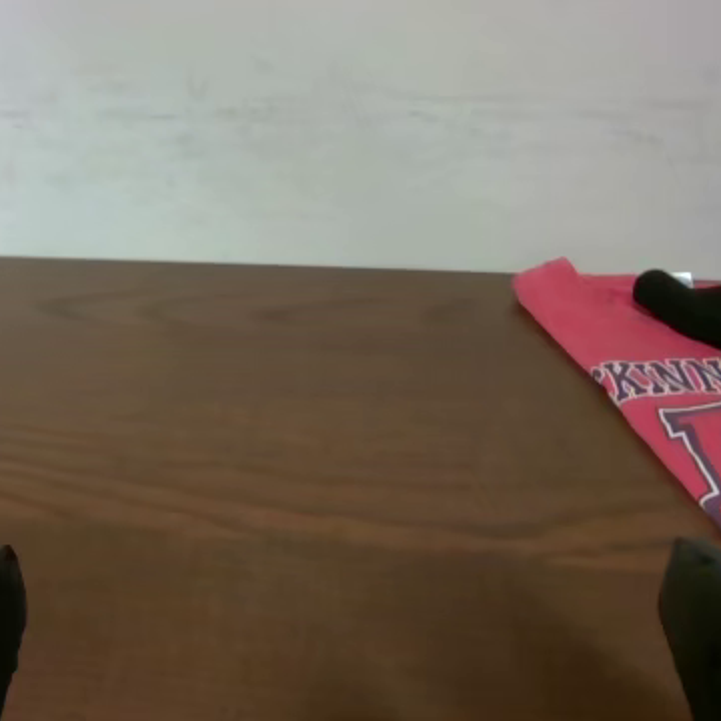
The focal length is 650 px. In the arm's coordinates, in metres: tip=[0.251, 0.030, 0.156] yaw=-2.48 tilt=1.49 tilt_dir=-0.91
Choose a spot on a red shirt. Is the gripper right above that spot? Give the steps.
Red shirt: at (703, 433)
Where the gripper would land: below the image
Offset right in the image ≈ 0.209 m
Offset up in the image ≈ 0.248 m
Image right, in the arm's axes = (cos(yaw), sin(yaw)) = (cos(-2.48), sin(-2.48)) = (-0.789, -0.614)
Image up, in the arm's axes = (-sin(yaw), cos(yaw)) = (0.614, -0.789)
Move = offset right × image right + offset up × image up = 0.209 × (-0.789, -0.614) + 0.248 × (0.614, -0.789) = (-0.013, -0.324) m
New position = tip + move = (0.251, 0.030) + (-0.013, -0.324) = (0.238, -0.294) m
Distance to move = √((-0.013)² + (-0.324)²) = 0.324 m
Lined up (within 0.02 m)? 0.324 ≥ 0.02, so no
